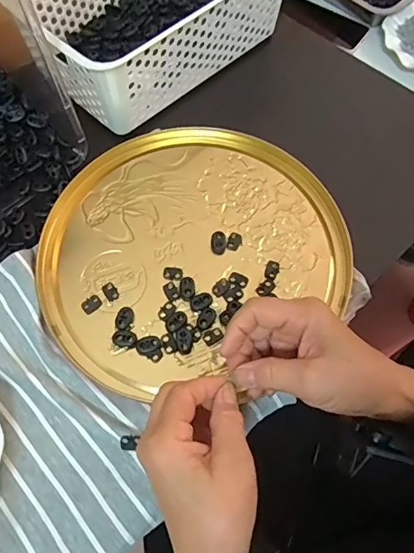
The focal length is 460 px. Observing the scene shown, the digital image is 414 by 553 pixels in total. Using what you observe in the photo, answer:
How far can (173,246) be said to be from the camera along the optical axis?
0.458 metres

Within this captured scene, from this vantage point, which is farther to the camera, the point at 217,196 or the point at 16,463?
the point at 217,196

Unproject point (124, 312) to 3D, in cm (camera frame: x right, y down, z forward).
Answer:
(-7.7, 3.3, 42.3)

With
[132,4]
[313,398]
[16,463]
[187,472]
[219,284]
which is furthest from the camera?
[132,4]

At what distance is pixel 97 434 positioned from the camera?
0.384 metres

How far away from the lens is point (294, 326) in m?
0.325

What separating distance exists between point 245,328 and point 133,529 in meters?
0.178

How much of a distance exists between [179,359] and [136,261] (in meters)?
0.107

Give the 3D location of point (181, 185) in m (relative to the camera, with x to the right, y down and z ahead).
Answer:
(-0.027, -0.097, 0.485)

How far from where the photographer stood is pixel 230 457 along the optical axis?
0.296 m

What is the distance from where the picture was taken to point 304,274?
446 mm

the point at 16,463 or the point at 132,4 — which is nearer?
the point at 16,463

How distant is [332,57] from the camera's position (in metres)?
0.599

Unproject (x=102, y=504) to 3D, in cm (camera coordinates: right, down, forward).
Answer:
(-8.2, 17.8, 36.4)

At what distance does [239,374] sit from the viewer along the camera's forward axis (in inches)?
13.40

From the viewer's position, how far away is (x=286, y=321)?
0.326m

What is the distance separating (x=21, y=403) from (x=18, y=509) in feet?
0.262

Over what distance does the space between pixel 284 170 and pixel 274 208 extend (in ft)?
0.161

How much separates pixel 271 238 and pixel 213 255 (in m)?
0.062

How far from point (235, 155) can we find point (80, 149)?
0.569ft

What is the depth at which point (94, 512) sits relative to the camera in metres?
0.362

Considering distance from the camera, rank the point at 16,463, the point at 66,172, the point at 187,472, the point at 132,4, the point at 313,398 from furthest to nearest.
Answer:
the point at 132,4, the point at 66,172, the point at 16,463, the point at 313,398, the point at 187,472

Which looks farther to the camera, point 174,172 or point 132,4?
point 132,4
